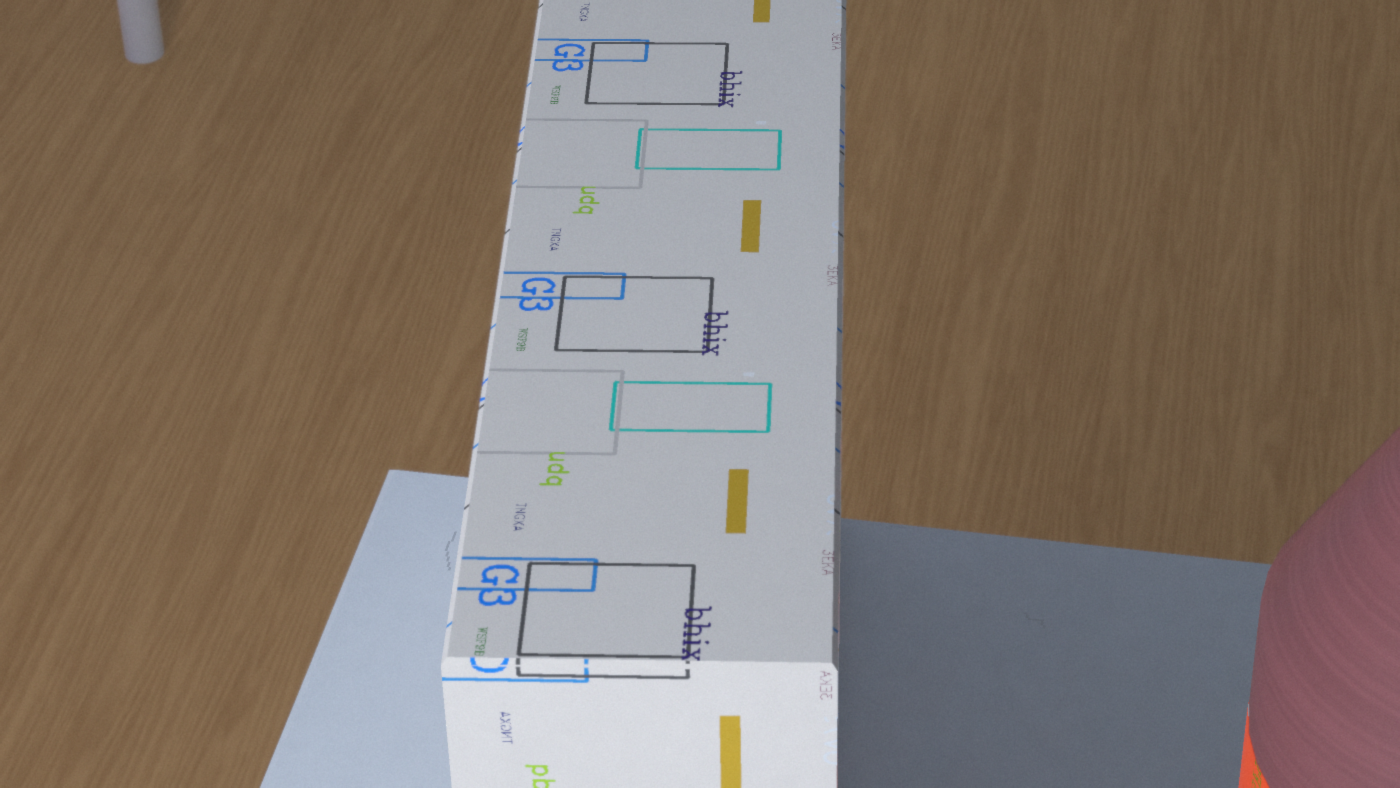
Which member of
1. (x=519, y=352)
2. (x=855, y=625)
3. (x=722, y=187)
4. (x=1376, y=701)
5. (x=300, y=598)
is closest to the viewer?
(x=1376, y=701)

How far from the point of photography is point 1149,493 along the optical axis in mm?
2003

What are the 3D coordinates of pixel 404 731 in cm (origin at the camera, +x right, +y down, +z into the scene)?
(-5.8, 6.6, 65.9)

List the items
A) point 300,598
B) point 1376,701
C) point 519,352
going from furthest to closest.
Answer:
point 300,598 → point 519,352 → point 1376,701

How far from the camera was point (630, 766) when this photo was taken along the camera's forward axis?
1.504 ft

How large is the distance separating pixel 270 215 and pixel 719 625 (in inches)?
71.77

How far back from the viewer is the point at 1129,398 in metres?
2.075

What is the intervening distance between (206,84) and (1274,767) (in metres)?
1.972

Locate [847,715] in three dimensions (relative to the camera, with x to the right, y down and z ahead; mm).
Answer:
(29, 63, 660)

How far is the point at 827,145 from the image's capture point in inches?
21.34

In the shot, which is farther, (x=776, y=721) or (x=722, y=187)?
(x=722, y=187)

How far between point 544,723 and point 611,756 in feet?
0.035

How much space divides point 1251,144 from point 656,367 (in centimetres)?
184.2

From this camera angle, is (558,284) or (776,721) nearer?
(776,721)

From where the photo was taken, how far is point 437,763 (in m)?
0.652

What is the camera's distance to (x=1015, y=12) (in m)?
2.429

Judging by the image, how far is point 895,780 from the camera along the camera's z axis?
0.646 meters

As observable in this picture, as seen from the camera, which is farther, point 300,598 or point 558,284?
point 300,598

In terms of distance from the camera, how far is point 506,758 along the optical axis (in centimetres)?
45.8

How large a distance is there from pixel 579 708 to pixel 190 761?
55.92 inches

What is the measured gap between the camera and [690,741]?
45.5cm

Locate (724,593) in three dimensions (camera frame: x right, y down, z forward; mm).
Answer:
(3, 27, 457)

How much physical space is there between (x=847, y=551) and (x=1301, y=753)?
24.7 cm
